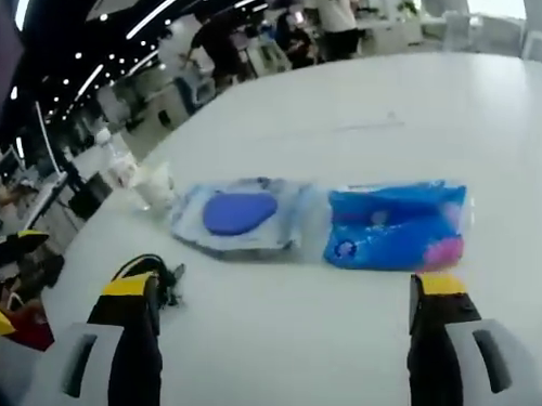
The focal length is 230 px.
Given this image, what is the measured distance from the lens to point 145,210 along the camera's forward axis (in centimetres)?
40.8

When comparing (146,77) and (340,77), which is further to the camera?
(146,77)

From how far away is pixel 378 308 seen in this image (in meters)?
0.16

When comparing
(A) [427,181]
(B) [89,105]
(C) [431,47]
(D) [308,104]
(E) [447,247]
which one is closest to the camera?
(E) [447,247]

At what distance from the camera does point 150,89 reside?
14.252ft

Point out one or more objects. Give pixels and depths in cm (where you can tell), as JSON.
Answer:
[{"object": "blue pack", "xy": [396, 225], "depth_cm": 18.6}, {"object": "clear pouch", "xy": [242, 218]}]

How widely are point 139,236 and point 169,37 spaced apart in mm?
3640

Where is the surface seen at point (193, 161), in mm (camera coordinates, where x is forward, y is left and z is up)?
(492, 175, 90)

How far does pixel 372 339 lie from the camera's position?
0.459 ft

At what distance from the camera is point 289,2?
2.17 meters

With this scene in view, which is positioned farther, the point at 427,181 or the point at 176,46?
the point at 176,46

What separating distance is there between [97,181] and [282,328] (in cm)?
195.0

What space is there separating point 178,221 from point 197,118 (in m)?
0.61

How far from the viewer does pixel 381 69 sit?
557 mm

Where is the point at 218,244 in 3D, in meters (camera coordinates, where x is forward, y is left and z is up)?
(0.256, 0.060, -0.048)

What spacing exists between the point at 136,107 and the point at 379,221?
571.9 cm

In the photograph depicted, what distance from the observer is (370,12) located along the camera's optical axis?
3.64m

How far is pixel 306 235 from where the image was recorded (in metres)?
0.24
